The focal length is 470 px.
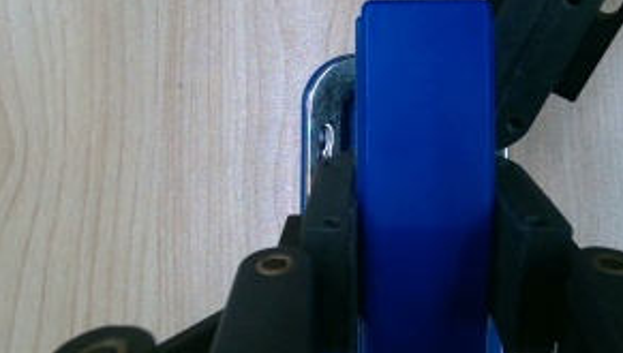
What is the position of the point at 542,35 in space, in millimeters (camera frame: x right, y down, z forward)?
(46, -28, 86)

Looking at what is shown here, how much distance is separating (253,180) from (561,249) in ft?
0.313

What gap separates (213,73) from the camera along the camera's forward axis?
0.146m

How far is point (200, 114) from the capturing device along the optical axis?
0.479 ft

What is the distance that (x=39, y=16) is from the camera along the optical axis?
157mm

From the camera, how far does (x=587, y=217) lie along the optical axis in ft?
0.412

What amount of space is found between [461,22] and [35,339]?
0.494ft

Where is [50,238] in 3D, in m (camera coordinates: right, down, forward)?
(-0.078, 0.019, 0.151)

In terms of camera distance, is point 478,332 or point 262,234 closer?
point 478,332

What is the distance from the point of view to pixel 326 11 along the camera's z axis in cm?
14.2

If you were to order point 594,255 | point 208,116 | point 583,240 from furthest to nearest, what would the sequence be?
point 208,116 > point 583,240 > point 594,255

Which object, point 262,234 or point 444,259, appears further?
point 262,234

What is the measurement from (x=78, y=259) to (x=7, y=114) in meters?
0.051

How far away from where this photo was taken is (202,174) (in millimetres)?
145

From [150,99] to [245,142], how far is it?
0.033 meters

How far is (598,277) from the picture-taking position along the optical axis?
0.058m

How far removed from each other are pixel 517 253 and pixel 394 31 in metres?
0.039

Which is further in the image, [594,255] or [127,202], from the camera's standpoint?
[127,202]

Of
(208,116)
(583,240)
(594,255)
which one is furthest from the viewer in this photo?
(208,116)

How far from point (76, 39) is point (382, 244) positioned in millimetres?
129

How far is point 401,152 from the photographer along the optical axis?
7.2cm

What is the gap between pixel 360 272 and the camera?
0.076 meters

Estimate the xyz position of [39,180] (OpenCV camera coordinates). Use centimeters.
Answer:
(-8.3, 0.1, 15.3)
